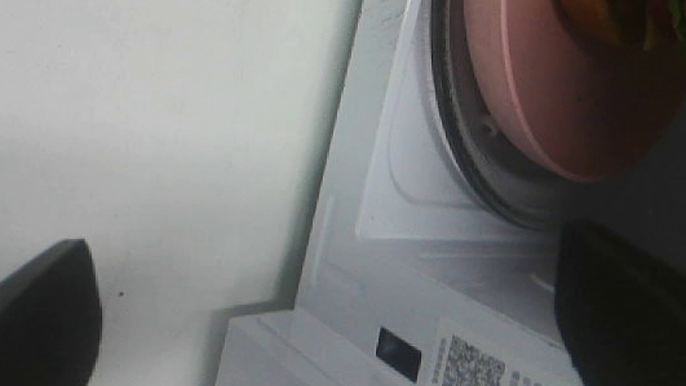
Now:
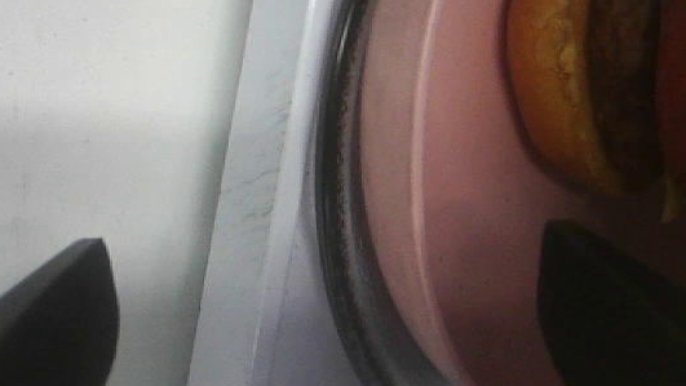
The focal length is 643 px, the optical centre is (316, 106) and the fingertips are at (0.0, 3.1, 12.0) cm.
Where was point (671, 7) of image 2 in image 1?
out of view
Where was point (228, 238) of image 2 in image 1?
[368, 37]
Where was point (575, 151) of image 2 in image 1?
out of view
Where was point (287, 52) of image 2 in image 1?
out of view
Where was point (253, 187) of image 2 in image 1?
[389, 2]
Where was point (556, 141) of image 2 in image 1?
out of view
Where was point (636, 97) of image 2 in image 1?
out of view
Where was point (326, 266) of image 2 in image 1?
[433, 59]
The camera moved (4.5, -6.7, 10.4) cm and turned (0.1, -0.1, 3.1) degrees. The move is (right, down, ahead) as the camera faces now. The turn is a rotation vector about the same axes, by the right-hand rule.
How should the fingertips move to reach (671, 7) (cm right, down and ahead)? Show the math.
Same point in image 1: out of view, so can't triangulate
Depth ~ 15.9 cm
Right of the camera = (x - centre x) * depth / focal length = (671 - 316) * 15.9 / 643 = 8.8 cm
Down from the camera = (y - centre y) * depth / focal length = (7 - 106) * 15.9 / 643 = -2.4 cm
Offset = (right, down, depth) - fingertips = (8.8, -2.4, 15.9) - (0.0, 3.1, 12.0) = (8.8, -5.5, 3.9) cm
Would closing now pinch that exact spot? no
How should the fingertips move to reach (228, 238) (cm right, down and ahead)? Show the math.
Same point in image 1: (368, 37)
Lens distortion: small
Without the rotation = (368, 37) rotated by (-0.1, 0.1, -3.1) degrees = (365, 35)
Parallax in y = 35 - 238 = -203 px
Pixels from centre = 35 - 106 = -71 px
Depth = (focal length * move down - pixels from centre * move ahead) / parallax = (643 * (-6.7) - (-71) * 10.4) / (-203) = (-4308.1 - (-738.4)) / (-203) = -3569.7 / (-203) = 17.6 cm
Right of the camera = (x - centre x) * depth / focal length = (228 - 316) * 17.6 / 643 = -2.4 cm
Down from the camera = (y - centre y) * depth / focal length = (238 - 106) * 17.6 / 643 = 3.6 cm
Offset = (right, down, depth) - fingertips = (-2.4, 3.6, 17.6) - (0.0, 3.1, 12.0) = (-2.4, 0.5, 5.6) cm
Would closing now pinch that exact spot? no
